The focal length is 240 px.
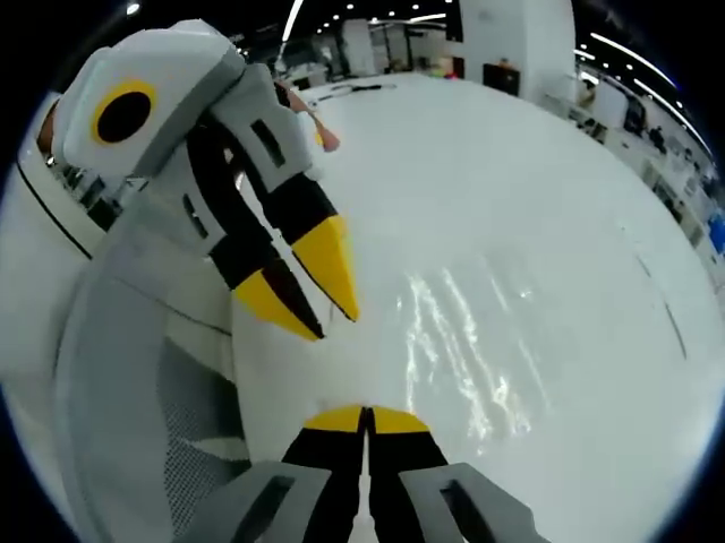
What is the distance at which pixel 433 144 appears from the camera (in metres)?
0.376

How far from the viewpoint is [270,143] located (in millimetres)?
81

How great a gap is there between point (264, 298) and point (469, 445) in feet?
0.562

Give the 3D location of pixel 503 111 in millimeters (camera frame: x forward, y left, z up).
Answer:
(521, -457, 579)

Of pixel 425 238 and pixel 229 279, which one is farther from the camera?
pixel 425 238

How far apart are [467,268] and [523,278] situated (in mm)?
64

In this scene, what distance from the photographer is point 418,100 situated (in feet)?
1.934

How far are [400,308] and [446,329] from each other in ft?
0.147

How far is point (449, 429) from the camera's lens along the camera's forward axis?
148 millimetres

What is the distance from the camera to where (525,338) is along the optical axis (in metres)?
0.174

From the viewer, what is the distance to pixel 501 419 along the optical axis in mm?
143

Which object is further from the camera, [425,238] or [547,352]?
[425,238]

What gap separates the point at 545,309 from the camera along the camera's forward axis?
7.22 inches

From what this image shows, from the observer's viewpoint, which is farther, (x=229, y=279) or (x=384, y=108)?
(x=384, y=108)

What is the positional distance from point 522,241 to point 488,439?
0.698ft

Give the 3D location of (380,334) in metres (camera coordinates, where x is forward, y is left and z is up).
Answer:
(0.198, -0.014, -0.039)

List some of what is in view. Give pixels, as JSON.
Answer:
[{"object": "clear bag", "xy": [477, 352]}]

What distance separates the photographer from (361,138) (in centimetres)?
42.1
